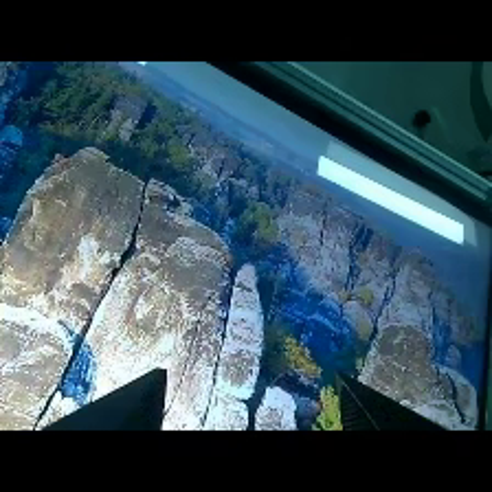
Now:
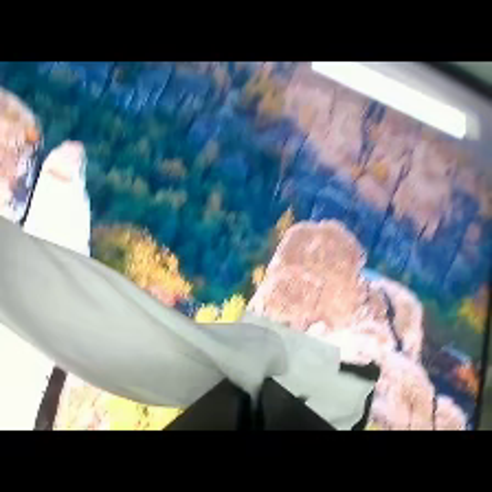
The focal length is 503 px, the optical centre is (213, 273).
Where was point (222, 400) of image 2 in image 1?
on the gripper
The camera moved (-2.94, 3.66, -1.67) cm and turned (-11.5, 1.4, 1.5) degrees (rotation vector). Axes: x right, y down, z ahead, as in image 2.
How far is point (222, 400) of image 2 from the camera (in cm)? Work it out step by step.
In image 1: it moves with the camera, so can't triangulate
Depth by eye ≈ 13.4 cm
